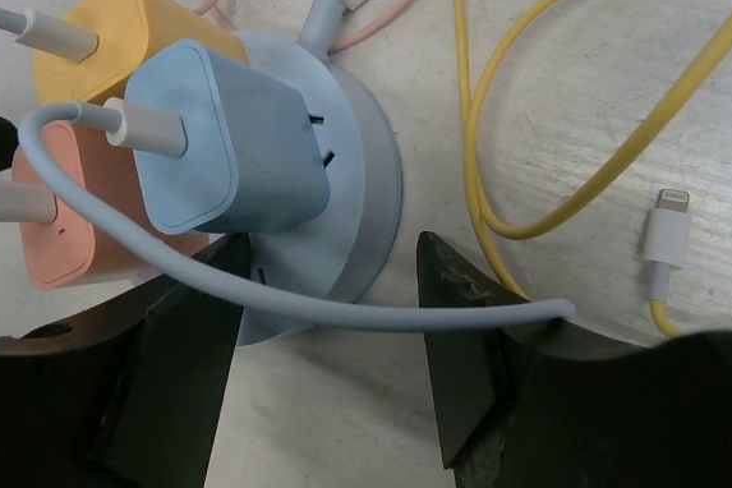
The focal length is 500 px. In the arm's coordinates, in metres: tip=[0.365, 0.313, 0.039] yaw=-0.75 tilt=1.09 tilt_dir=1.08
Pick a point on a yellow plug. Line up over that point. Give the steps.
Yellow plug: at (136, 22)
Spot straight below the gripper: (331, 244)
Gap right in the image ~ -0.025 m
Gap up in the image ~ 0.052 m
Image right, in the arm's axes = (cos(yaw), sin(yaw)) = (cos(-0.75), sin(-0.75)) = (0.732, -0.682)
Image up, in the arm's axes = (-sin(yaw), cos(yaw)) = (0.682, 0.732)
Move = gap right * image right + gap up * image up = -0.025 * (0.732, -0.682) + 0.052 * (0.682, 0.732) = (0.017, 0.055) m
New position = tip + move = (0.365, 0.313) + (0.017, 0.055) = (0.382, 0.368) m
Length of the move = sqrt(0.017**2 + 0.055**2) = 0.058 m
Lined up already (within 0.02 m)? 0.058 >= 0.02, so no
